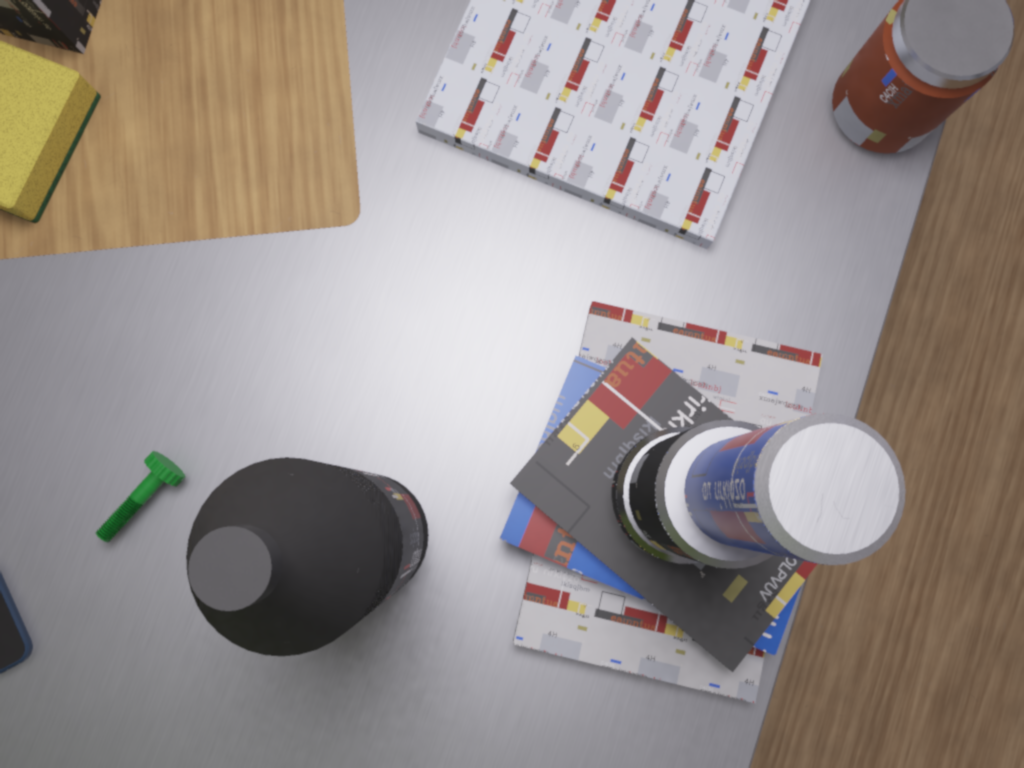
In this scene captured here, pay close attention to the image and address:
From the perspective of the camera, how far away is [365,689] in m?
0.615

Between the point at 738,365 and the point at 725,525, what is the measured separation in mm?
275

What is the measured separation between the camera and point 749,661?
0.600m

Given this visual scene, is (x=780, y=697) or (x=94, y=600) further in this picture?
(x=780, y=697)

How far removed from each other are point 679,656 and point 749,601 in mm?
64

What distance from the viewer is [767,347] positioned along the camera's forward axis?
2.060 ft

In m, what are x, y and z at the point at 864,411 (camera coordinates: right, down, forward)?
(0.507, 0.040, 1.275)

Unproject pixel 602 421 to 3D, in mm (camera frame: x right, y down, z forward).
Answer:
(60, 25, 590)

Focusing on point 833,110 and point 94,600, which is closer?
point 94,600

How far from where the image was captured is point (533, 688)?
0.615m

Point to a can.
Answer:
(799,490)

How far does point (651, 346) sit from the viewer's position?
628 mm

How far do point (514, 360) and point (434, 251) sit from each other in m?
0.101

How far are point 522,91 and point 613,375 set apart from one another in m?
0.224

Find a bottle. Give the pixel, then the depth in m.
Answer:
(301, 552), 0.352 m

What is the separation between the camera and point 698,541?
0.437 m

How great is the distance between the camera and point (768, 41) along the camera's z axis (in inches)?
25.80

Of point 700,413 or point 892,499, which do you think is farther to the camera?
point 700,413

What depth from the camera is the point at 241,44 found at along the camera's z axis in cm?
67.6
